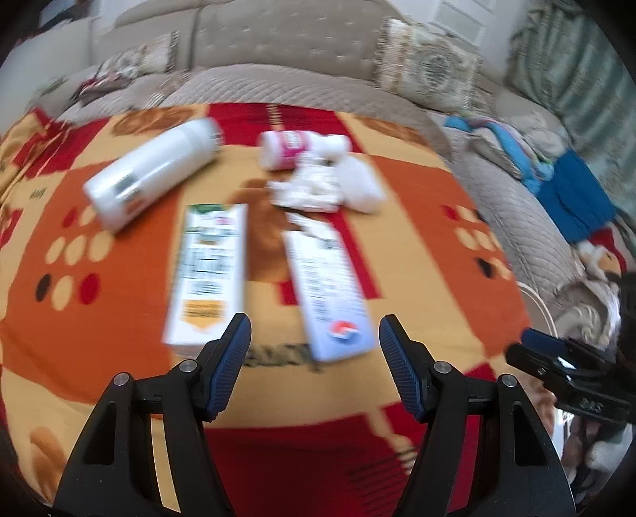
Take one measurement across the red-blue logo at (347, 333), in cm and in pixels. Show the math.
Actual size ≈ 2.0 cm
Edge pixels: (332, 323), (356, 339)
Size in the image = √((356 - 332)² + (339 - 323)²) = 29 px
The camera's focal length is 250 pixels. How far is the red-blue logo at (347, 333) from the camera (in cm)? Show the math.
Depth = focal length · actual size / size in the image = 250 · 2.0 / 29 = 17.2 cm
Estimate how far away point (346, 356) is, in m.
0.157
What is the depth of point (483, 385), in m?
0.065
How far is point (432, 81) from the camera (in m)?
1.016
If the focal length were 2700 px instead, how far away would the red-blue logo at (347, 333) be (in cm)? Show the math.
Depth = focal length · actual size / size in the image = 2700 · 2.0 / 29 = 186.2 cm
